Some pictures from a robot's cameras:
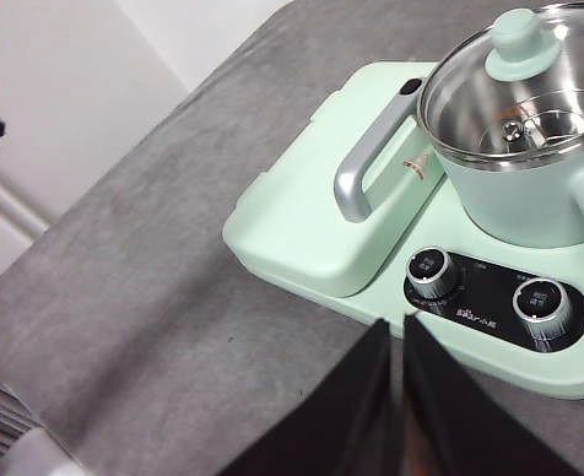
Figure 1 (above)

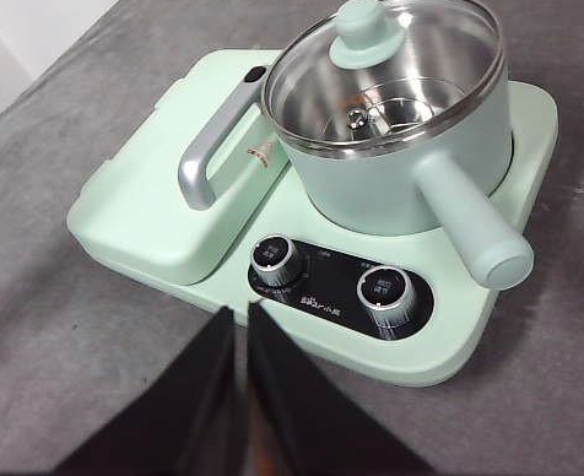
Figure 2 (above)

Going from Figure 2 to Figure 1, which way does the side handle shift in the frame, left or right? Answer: Right.
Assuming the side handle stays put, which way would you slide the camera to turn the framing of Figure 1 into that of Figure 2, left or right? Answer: Right.
